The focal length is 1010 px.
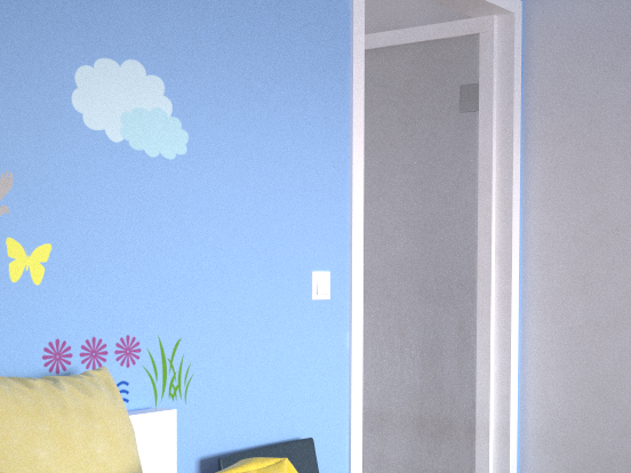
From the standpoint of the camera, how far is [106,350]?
2256 mm

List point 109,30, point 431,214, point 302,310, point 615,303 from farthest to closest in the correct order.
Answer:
point 431,214, point 615,303, point 302,310, point 109,30

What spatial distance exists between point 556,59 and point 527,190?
1.58 ft

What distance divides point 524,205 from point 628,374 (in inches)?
28.9

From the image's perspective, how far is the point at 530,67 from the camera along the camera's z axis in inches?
150

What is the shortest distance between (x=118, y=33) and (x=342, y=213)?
0.90m

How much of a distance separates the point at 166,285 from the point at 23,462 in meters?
0.81

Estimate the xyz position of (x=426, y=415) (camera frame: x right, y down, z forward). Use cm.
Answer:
(43, 69, 388)

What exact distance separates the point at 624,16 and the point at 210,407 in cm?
209

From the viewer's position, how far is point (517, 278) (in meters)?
3.74

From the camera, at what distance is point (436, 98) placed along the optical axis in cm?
391

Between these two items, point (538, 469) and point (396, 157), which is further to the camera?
point (396, 157)

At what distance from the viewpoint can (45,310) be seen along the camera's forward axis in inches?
84.0

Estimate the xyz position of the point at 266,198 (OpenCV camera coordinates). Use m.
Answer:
(-0.13, -0.10, 2.69)

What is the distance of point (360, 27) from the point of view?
300 centimetres

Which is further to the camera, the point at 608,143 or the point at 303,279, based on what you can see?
the point at 608,143

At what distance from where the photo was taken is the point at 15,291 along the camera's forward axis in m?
2.08

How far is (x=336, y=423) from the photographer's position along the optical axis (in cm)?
290

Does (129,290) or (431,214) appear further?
(431,214)

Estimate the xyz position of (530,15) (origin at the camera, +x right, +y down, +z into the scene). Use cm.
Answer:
(80, -82, 381)

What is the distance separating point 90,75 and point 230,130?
1.45ft

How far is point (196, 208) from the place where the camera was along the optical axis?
2484 millimetres

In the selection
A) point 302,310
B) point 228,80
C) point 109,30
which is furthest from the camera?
point 302,310
